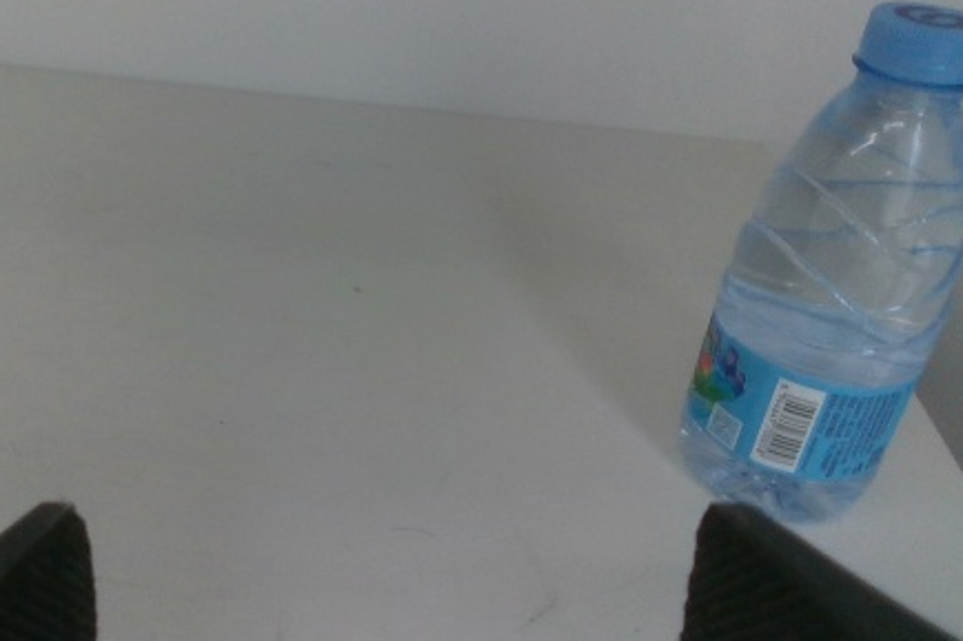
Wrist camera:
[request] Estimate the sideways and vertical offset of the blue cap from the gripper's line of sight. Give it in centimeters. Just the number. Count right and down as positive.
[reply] [14.6, -4.2]
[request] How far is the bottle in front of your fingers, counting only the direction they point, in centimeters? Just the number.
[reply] 17.9
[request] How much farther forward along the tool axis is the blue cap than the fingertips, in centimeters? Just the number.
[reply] 17.2
